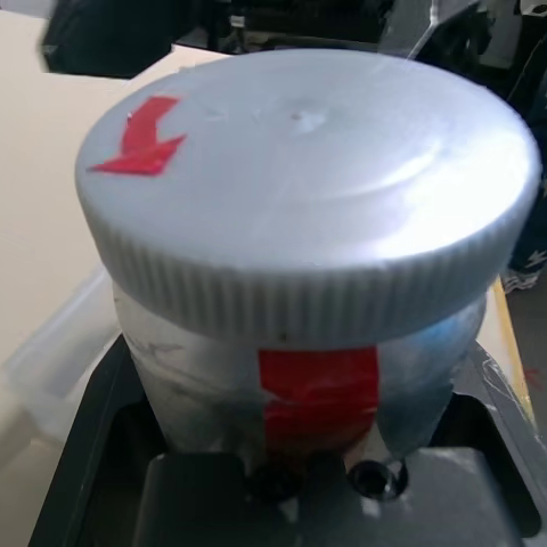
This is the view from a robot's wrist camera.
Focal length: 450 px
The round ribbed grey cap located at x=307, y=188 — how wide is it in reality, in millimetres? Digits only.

57

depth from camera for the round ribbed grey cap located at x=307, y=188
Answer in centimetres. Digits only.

5.5

